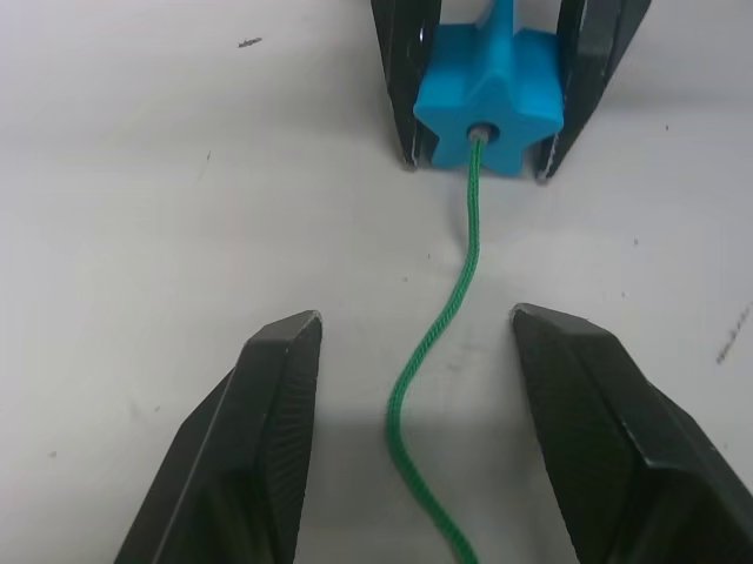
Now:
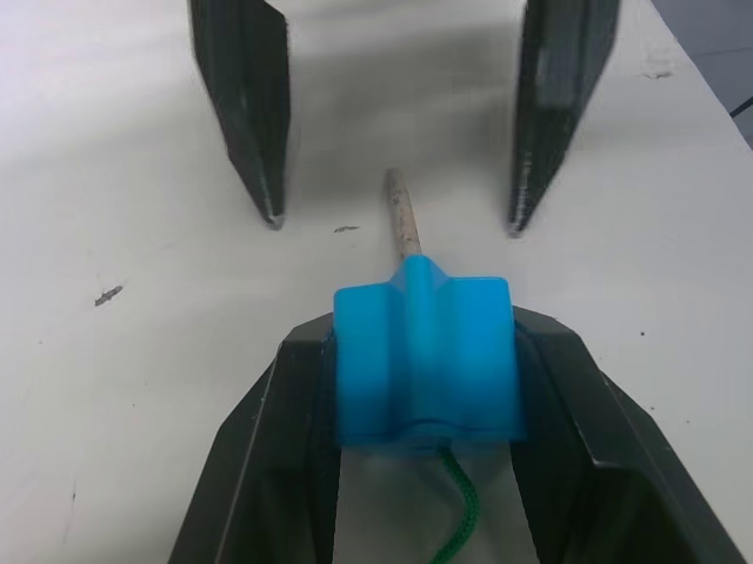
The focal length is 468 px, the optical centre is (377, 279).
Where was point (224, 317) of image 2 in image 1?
[339, 69]
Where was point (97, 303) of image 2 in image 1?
[240, 46]
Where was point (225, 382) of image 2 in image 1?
[334, 107]
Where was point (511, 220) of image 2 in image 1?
moved
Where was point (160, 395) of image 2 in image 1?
[282, 108]
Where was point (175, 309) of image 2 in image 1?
[301, 59]
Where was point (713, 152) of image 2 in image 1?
out of view
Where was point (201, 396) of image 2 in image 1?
[315, 113]
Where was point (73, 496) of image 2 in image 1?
[207, 157]
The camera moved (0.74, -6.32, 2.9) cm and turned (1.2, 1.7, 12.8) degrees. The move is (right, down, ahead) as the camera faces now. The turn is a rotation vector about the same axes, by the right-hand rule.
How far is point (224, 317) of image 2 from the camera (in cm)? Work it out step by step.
Match in image 1: (339, 69)
Lens distortion: small
With the camera's turn undone = (339, 69) rotated by (-1.2, -1.7, -12.8) degrees = (281, 95)
Parallax in y = 95 - 317 = -222 px
Pixels from centre = 95 - 279 = -184 px
Depth = (focal length * move down - pixels from centre * move ahead) / parallax = (468 * (-6.32) - (-184) * 2.9) / (-222) = (-2957.76 - (-533.6)) / (-222) = -2424.16 / (-222) = 10.9 cm
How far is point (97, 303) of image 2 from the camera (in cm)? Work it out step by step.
Match in image 1: (240, 46)
Lens distortion: small
With the camera's turn undone = (240, 46) rotated by (-1.2, -1.7, -12.8) degrees = (179, 93)
Parallax in y = 93 - 303 = -210 px
Pixels from centre = 93 - 279 = -186 px
Depth = (focal length * move down - pixels from centre * move ahead) / parallax = (468 * (-6.32) - (-186) * 2.9) / (-210) = (-2957.76 - (-539.4)) / (-210) = -2418.36 / (-210) = 11.5 cm
